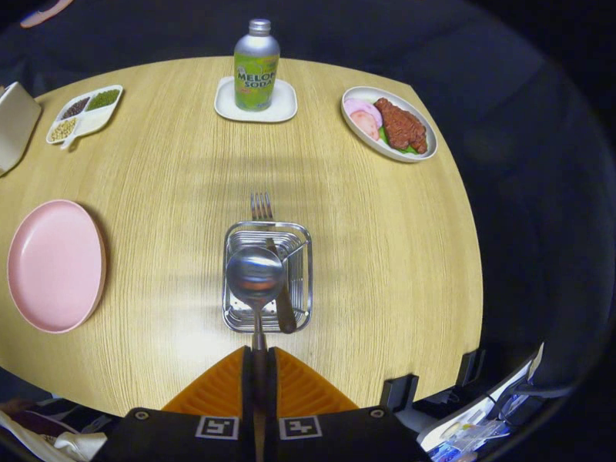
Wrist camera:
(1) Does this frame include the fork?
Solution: Yep
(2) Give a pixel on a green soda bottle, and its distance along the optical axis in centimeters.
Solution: 256,65, 26.0 centimeters
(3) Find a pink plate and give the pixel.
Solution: 56,265
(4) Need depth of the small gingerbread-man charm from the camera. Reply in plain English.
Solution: I don't see any small gingerbread-man charm in this image.
